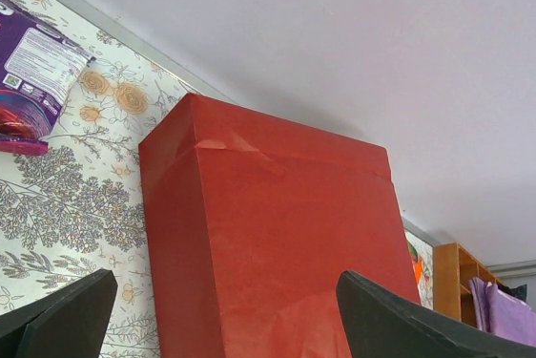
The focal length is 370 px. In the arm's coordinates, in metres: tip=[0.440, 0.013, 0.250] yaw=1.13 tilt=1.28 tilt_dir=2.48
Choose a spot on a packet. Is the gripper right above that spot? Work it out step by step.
Packet: pixel (4, 70)
Going straight down, the gripper lands at: (68, 321)
Offset right in the image ≈ -0.090 m
Offset up in the image ≈ 0.205 m
Image right, in the arm's axes = (cos(yaw), sin(yaw)) = (cos(1.13), sin(1.13)) = (0.427, 0.904)
Image up, in the arm's axes = (-sin(yaw), cos(yaw)) = (-0.904, 0.427)
Move = offset right · image right + offset up · image up = -0.090 · (0.427, 0.904) + 0.205 · (-0.904, 0.427) = (-0.224, 0.006) m
Target = tip + move = (0.440, 0.013) + (-0.224, 0.006) = (0.216, 0.019) m
Distance to move = √((-0.224)² + 0.006²) = 0.224 m
Lined up (within 0.02 m)? 0.224 ≥ 0.02, so no
